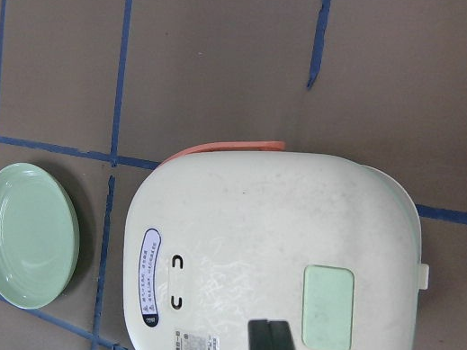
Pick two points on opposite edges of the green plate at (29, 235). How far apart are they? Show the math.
Actual span ≈ 19.8 cm
Edges: (28, 164), (28, 308)
Apparent span = 308 - 164 = 144 px
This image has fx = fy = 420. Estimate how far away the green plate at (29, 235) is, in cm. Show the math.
Distance from the camera = focal length × actual span / apparent span = 420 × 19.8 / 144 = 57.8 cm
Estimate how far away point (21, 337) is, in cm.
61.2
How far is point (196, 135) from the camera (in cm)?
46.2
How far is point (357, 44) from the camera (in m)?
0.380
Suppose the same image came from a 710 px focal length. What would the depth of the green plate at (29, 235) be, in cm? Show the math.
Distance from the camera = focal length × actual span / apparent span = 710 × 19.8 / 144 = 97.6 cm
